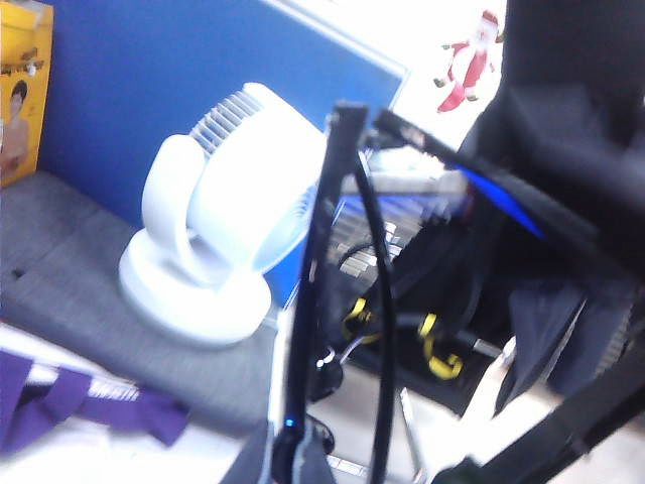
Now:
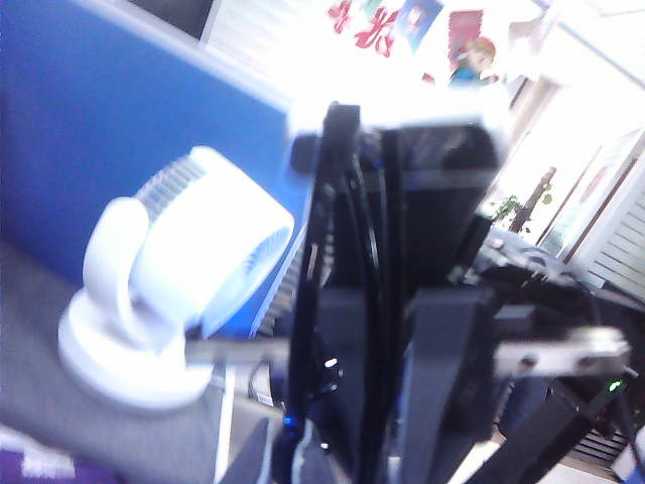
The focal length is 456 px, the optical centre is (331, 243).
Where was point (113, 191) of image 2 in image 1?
[168, 131]
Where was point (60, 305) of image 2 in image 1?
[122, 242]
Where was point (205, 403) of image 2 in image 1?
[259, 340]
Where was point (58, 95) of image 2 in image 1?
[112, 32]
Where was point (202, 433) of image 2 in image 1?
[256, 368]
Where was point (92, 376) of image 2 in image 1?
[152, 310]
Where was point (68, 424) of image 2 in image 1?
[131, 352]
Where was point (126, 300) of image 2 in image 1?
[184, 238]
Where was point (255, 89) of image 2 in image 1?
[309, 20]
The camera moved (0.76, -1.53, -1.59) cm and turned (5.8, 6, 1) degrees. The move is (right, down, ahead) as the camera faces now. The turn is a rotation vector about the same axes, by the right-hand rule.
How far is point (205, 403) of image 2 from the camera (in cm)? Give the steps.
Match in image 1: (259, 340)
Lens distortion: small
Without the rotation = (259, 340) rotated by (-5.8, -6, -1) degrees = (208, 394)
Parallax in y = 394 - 403 = -9 px, too small to triangulate
Depth ≈ 64.8 cm
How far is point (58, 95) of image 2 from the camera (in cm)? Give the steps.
Match in image 1: (112, 32)
Lens distortion: small
Without the rotation = (112, 32) rotated by (-5.8, -6, -1) degrees = (57, 80)
Parallax in y = 80 - 95 = -15 px
Pixels from centre = 80 - 243 = -163 px
Depth = (focal length × move down - pixels from centre × move ahead) / parallax = (456 × (-1.53) - (-163) × (-1.59)) / (-15) = (-697.68 - 259.17) / (-15) = -956.85 / (-15) = 63.8 cm
